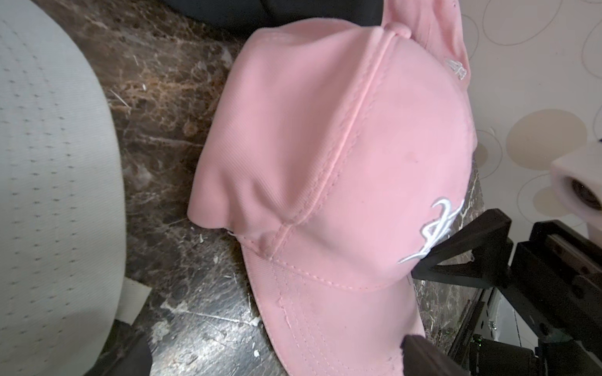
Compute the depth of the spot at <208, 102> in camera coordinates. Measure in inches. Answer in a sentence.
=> Seen from the camera, the spot at <208, 102> lies at a depth of 6 inches.
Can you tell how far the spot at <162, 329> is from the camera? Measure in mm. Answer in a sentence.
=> Measured from the camera, the spot at <162, 329> is 114 millimetres away.
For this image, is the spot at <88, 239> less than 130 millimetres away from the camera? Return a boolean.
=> true
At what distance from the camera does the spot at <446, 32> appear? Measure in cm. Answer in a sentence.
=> The z-distance from the camera to the spot at <446, 32> is 31 centimetres.
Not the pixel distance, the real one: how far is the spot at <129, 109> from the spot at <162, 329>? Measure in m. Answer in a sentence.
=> The vector from the spot at <129, 109> to the spot at <162, 329> has a length of 0.10 metres.
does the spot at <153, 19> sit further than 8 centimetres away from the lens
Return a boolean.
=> true
